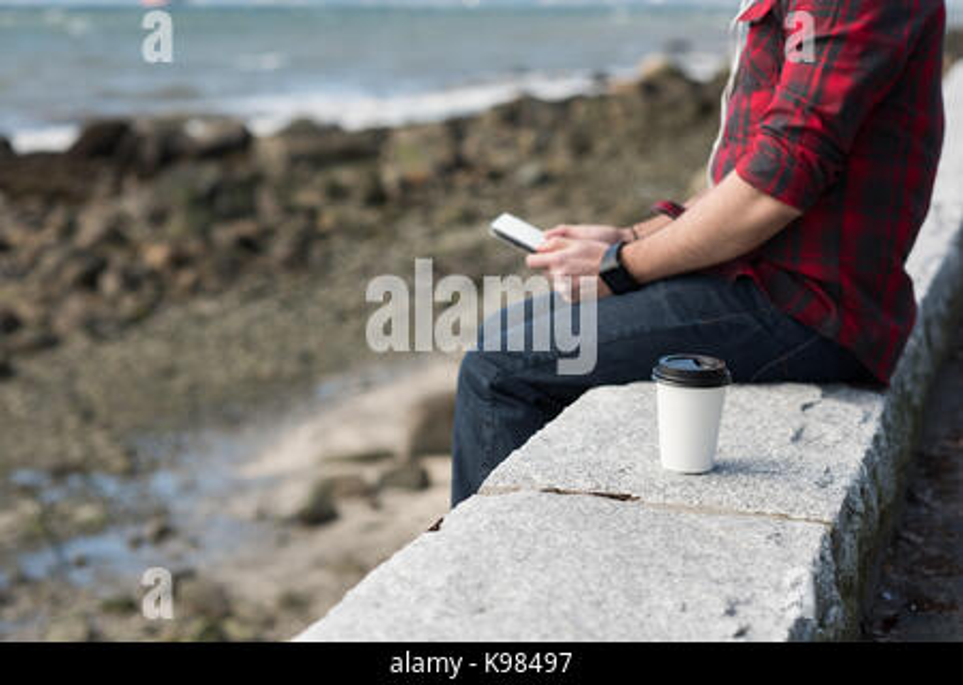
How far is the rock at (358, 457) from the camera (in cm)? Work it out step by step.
Edge pixels: (323, 461), (394, 452)
Actual size ≈ 33.9 cm
Size in the image = sqrt((394 - 323)^2 + (461 - 452)^2) = 72 px
Focal length ≈ 1150 px
Distance = focal length * actual size / size in the image = 1150 * 33.9 / 72 = 541.5 cm
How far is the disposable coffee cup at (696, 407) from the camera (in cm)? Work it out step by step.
Edge pixels: (691, 354), (691, 474)
Actual size ≈ 20.5 cm
Size in the image = 474 - 354 = 120 px
Distance = focal length * actual size / size in the image = 1150 * 20.5 / 120 = 196.5 cm
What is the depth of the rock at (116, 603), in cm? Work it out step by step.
Edge pixels: (100, 605), (137, 603)
Actual size ≈ 13.9 cm
Size in the image = sqrt((137 - 100)^2 + (605 - 603)^2) = 37 px
Distance = focal length * actual size / size in the image = 1150 * 13.9 / 37 = 432.0 cm
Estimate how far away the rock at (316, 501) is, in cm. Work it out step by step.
Edge pixels: (293, 515), (338, 515)
Actual size ≈ 19.4 cm
Size in the image = 338 - 293 = 45 px
Distance = focal length * actual size / size in the image = 1150 * 19.4 / 45 = 495.8 cm
